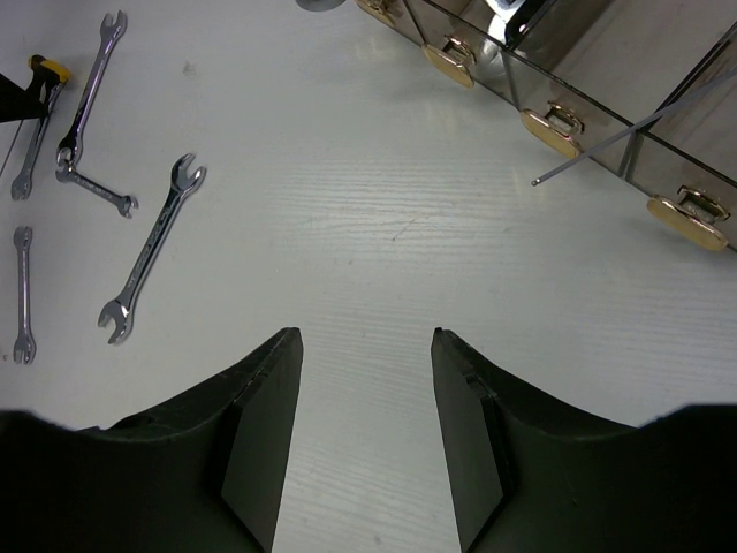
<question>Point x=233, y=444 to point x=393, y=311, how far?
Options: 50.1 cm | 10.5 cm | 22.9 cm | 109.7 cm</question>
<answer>22.9 cm</answer>
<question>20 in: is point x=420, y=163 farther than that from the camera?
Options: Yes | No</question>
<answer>No</answer>
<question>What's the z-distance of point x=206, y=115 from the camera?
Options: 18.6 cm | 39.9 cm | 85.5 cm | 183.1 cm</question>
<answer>39.9 cm</answer>
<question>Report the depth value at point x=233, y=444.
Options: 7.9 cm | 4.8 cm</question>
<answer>7.9 cm</answer>
